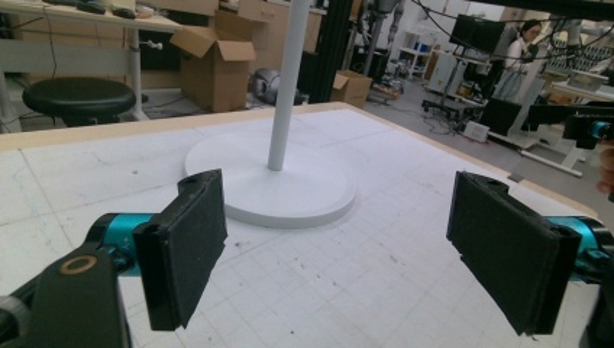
Operator: Where along the depth axis is the spot at [511, 70], counting from the camera?
Robot: Around 3.3 metres
Operator: depth check: the spot at [313, 168] vs the spot at [456, 118], which is farther
Robot: The spot at [456, 118]
Operator: What distance is there between the spot at [511, 70] and the spot at [571, 76]?
Robot: Around 0.5 metres
Operator: Find the distance between the spot at [90, 92] and the spot at [375, 219].
Robot: Around 1.1 metres
Operator: How far back from the lens is the spot at [164, 100]?
Robot: Around 2.3 metres
Operator: Can you tell me which is farther away, the spot at [375, 219] or the spot at [90, 92]?
Robot: The spot at [90, 92]
Operator: From this vantage point, how far off is the spot at [571, 76]?
Robot: Around 2.9 metres
